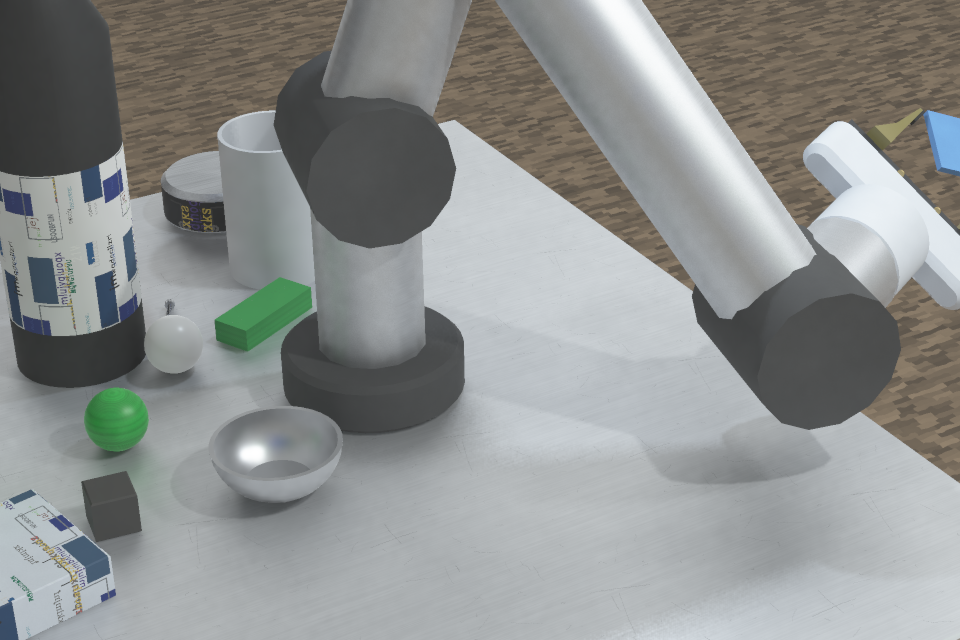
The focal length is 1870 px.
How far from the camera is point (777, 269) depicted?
42.68 inches

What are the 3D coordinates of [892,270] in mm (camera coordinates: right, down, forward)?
(253, -30, 1144)

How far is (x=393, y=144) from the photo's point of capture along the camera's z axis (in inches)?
43.14

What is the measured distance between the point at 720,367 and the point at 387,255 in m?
0.250

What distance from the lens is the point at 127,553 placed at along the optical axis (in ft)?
3.545

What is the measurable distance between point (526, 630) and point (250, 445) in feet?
0.768

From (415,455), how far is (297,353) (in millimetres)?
108

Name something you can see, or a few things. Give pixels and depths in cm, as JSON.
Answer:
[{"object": "ball", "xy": [116, 419], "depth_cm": 114.7}, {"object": "block", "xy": [263, 314], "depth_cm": 128.4}]

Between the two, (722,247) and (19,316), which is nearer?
(722,247)

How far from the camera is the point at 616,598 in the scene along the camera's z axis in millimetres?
1039

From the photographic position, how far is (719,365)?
1250 millimetres

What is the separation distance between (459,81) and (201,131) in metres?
0.484

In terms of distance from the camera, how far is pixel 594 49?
105.9 centimetres

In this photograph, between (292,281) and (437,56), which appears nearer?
(437,56)

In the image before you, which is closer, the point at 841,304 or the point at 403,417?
the point at 841,304

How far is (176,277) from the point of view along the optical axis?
136.6 centimetres

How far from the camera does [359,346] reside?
46.39 inches

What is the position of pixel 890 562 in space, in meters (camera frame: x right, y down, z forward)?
(0.234, 0.138, 1.063)
